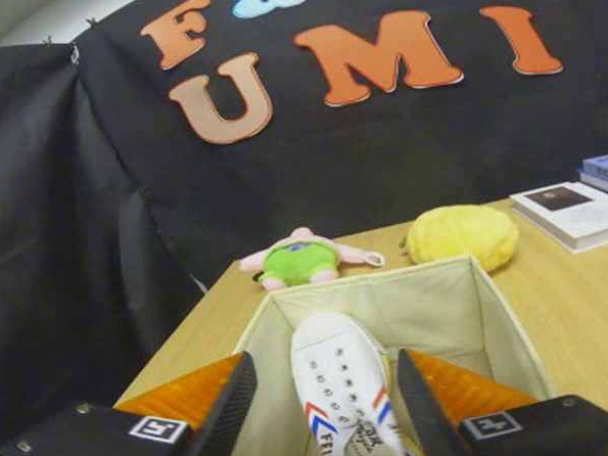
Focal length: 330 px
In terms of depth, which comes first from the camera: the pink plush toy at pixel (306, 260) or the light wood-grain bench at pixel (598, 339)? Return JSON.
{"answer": "light wood-grain bench"}
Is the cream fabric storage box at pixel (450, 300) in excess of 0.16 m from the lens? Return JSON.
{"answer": true}
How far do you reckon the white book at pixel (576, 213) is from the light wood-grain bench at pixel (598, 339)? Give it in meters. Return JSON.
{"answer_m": 0.321}
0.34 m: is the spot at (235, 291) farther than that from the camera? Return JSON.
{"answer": true}
